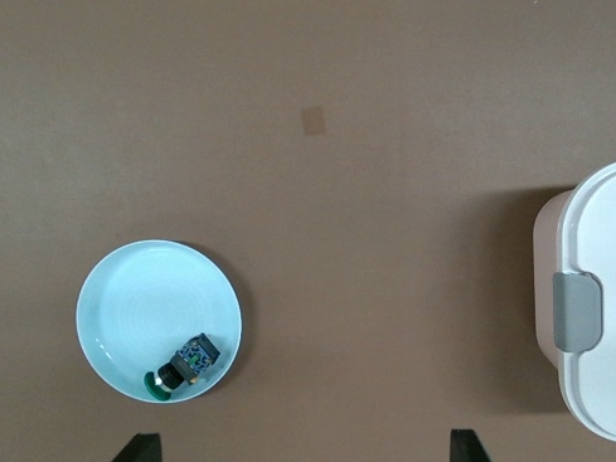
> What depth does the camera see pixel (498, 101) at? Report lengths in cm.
51.5 cm
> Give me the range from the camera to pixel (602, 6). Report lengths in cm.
49.9 cm
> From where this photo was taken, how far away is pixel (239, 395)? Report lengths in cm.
56.2 cm
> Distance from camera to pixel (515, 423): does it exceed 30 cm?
Yes
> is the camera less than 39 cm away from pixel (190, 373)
No
